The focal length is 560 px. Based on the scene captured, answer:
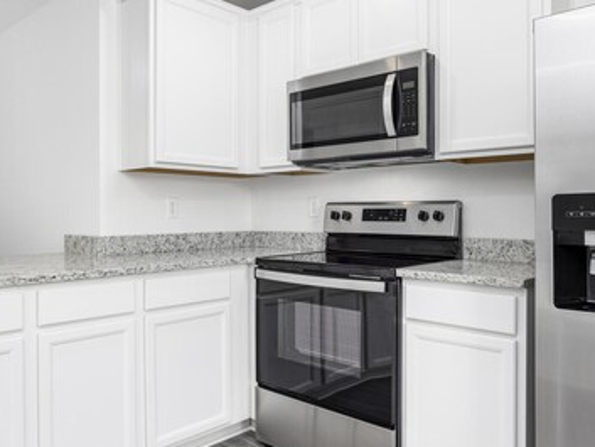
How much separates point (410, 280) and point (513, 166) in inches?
30.1

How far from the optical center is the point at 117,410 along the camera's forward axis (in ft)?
7.30

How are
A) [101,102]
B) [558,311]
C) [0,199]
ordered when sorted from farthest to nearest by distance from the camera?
[0,199]
[101,102]
[558,311]

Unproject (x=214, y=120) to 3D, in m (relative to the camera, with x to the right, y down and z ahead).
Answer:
(-0.44, -0.54, 2.91)

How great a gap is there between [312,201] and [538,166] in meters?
1.66

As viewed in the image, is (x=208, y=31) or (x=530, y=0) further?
(x=208, y=31)

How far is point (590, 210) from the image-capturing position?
1.63 m

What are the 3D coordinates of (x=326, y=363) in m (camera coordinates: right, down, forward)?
(0.12, 0.59, 2.41)

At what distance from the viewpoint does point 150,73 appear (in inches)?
104

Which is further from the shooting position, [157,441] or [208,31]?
[208,31]

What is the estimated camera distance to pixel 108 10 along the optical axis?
2819mm

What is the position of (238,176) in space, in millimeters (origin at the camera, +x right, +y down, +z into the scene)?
(-343, -271, 3171)

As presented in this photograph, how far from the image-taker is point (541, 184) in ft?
5.65

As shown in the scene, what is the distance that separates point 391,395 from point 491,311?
1.70 ft

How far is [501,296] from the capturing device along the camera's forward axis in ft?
6.44

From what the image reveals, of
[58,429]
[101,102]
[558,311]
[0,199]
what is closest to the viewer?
[558,311]

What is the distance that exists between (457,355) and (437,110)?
3.24 ft

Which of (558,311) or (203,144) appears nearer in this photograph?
(558,311)

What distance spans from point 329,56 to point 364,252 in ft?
3.28

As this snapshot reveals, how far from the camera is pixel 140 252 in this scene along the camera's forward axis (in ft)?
9.71

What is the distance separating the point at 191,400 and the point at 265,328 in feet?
1.55

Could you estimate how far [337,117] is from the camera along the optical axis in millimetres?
2581

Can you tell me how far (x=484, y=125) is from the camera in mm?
2247
